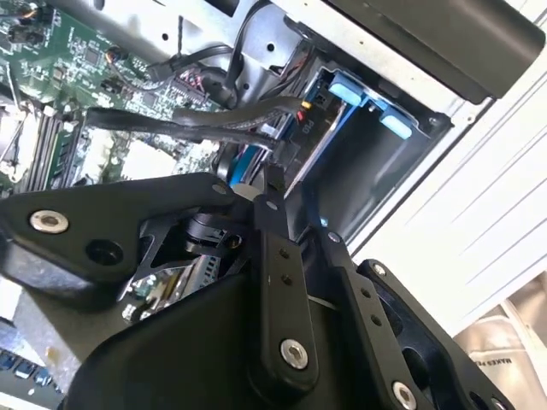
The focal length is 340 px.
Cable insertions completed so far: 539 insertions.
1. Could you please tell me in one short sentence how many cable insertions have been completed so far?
So far, 539 insertions have been completed.
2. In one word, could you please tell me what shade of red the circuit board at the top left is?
Green
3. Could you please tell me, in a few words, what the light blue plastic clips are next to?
A dark panel in the metal chassis
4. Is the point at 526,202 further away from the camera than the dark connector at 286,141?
yes
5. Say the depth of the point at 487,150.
~33.0 centimeters
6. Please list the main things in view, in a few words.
Circuit board, cables, blue clips, metal chassis, black gripper
